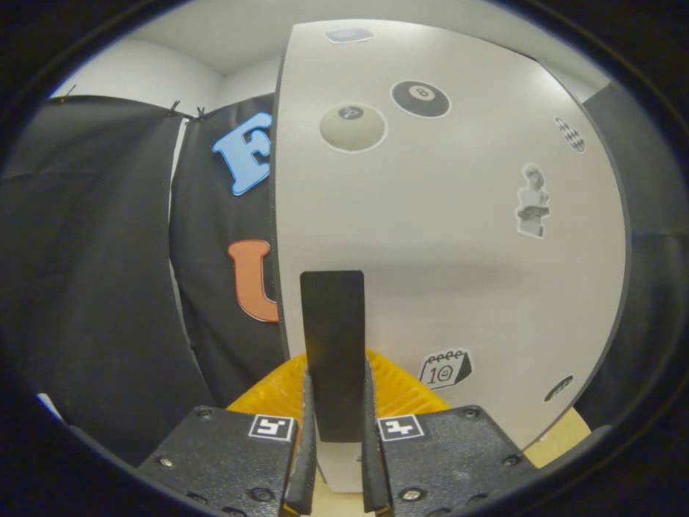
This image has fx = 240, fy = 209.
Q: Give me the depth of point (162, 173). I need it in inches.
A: 27.2 inches.
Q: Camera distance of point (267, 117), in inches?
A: 30.4 inches.
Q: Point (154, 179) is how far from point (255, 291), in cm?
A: 67.8 centimeters.
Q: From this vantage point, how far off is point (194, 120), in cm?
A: 78.9 centimeters.
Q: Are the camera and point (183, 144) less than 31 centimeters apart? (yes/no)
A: No.
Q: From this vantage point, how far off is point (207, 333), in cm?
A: 79.2 centimeters.
